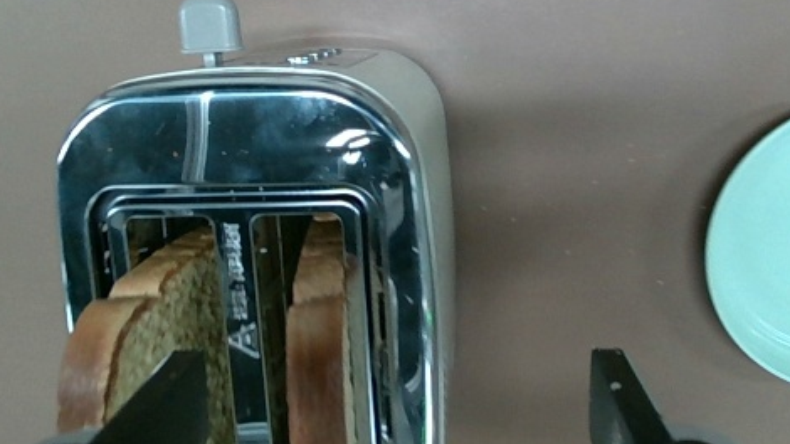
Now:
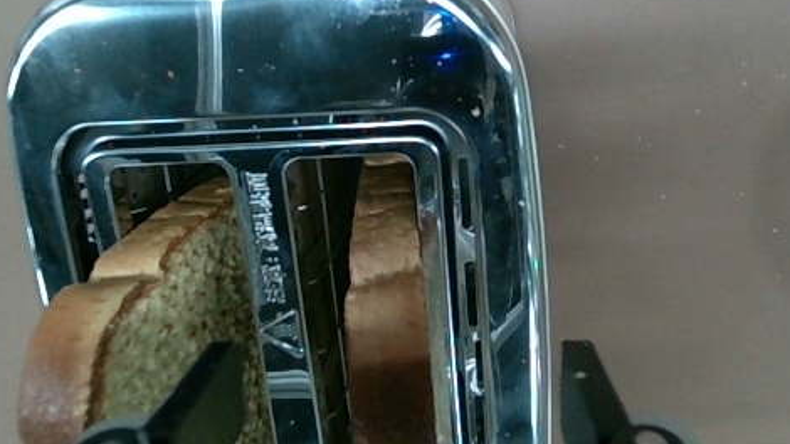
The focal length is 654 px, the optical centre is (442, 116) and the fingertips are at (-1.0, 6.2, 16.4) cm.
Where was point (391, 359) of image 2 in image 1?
[315, 351]
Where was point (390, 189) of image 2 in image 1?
[328, 238]
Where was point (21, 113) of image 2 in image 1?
[66, 178]
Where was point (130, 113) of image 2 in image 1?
[145, 180]
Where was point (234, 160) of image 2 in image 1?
[215, 215]
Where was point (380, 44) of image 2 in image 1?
[320, 139]
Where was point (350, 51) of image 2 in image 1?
[299, 142]
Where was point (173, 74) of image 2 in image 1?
[177, 154]
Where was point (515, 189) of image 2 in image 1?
[411, 240]
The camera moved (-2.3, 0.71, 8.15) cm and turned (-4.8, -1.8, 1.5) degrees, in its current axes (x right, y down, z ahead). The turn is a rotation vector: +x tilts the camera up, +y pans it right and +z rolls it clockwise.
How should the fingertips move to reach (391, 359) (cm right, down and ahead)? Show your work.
Same point in image 1: (315, 351)
Lens distortion: small
Corrected for the turn = (315, 351) rotated by (4.8, 1.8, -1.5) degrees = (344, 293)
Parallax in y = 293 - 359 = -66 px
Pixels from centre = 293 - 116 = 177 px
Depth = (focal length * move down - pixels from centre * move ahead) / parallax = (654 * 0.71 - 177 * 8.15) / (-66) = (464.34 - 1442.55) / (-66) = -978.21 / (-66) = 14.8 cm
Right of the camera = (x - centre x) * depth / focal length = (391 - 442) * 14.8 / 654 = -1.2 cm
Down from the camera = (y - centre y) * depth / focal length = (359 - 116) * 14.8 / 654 = 5.5 cm
From the fingertips = (right, down, depth) - fingertips = (-1.2, 5.5, 14.8) - (-1.0, 6.2, 16.4) = (-0.2, -0.7, -1.6) cm
Between the fingers? yes
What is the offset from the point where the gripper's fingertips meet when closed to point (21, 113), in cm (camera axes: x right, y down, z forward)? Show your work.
Same point in image 1: (66, 178)
Lens distortion: small
Corrected for the turn = (66, 178) rotated by (4.8, 1.8, -1.5) degrees = (96, 132)
Parallax in x = 96 - 21 = 75 px
Pixels from centre = 96 - 442 = -346 px
Depth = (focal length * move right - pixels from centre * move ahead) / parallax = (654 * (-2.3) - (-346) * 8.15) / 75 = (-1504.2 - (-2819.9)) / 75 = 1315.7 / 75 = 17.5 cm
Right of the camera: about -11.4 cm
Down from the camera: about -0.1 cm
From the fingertips = (right, down, depth) - fingertips = (-11.4, -0.1, 17.5) - (-1.0, 6.2, 16.4) = (-10.4, -6.3, 1.1) cm
Between the fingers? no
